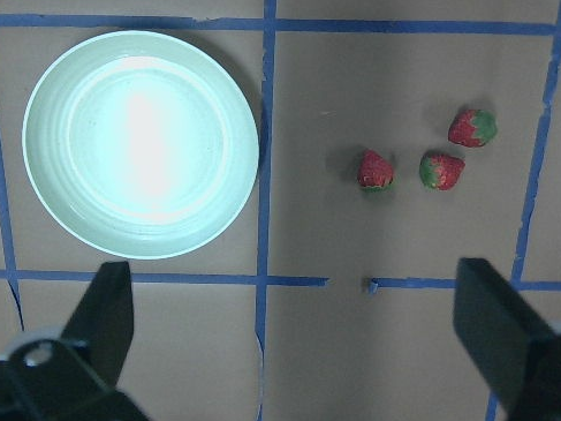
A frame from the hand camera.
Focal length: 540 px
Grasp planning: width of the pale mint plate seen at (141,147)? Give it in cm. 19.6 cm.
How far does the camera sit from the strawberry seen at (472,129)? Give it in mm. 435 mm.
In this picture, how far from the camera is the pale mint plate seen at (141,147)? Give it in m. 0.466 m.
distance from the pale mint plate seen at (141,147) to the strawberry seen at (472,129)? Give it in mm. 276 mm.
